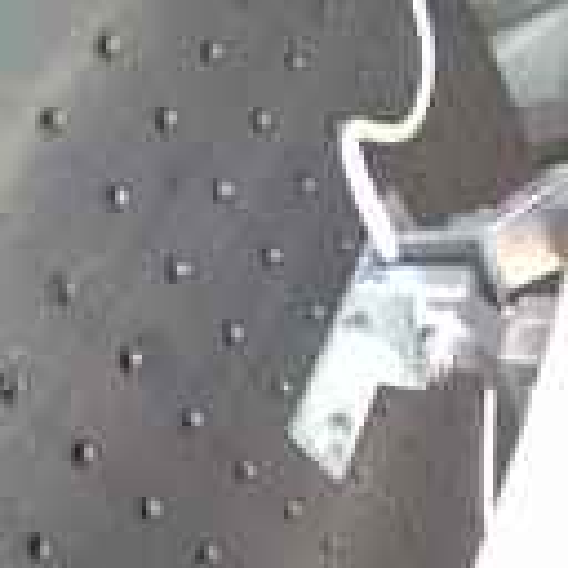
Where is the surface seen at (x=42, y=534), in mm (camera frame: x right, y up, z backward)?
(-67, -53, -113)

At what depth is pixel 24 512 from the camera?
0.111 m

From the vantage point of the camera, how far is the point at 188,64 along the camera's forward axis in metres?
0.142

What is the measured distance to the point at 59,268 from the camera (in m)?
0.118

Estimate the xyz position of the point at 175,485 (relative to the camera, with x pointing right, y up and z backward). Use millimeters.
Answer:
(-33, -47, -138)

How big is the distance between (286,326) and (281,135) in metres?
0.051

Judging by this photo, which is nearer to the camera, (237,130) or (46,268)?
(46,268)

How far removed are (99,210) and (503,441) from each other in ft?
0.826

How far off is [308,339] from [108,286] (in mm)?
74

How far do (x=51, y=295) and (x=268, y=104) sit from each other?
0.088 metres

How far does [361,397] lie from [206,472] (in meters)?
0.068

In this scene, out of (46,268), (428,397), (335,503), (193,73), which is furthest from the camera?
(428,397)

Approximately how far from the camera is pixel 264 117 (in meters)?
0.159

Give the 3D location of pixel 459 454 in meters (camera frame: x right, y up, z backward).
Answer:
(0.096, -0.069, -0.231)

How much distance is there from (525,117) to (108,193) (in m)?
0.863

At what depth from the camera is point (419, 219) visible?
0.688ft

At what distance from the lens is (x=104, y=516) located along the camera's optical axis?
0.124 metres

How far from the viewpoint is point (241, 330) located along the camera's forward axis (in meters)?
0.153

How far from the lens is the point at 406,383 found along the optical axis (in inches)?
6.85

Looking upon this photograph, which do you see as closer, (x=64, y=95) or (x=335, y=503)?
(x=64, y=95)

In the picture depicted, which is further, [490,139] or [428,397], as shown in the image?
[490,139]

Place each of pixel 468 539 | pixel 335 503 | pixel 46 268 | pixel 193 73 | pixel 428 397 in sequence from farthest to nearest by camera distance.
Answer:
pixel 468 539
pixel 428 397
pixel 335 503
pixel 193 73
pixel 46 268

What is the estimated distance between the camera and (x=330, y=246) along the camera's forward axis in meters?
0.176
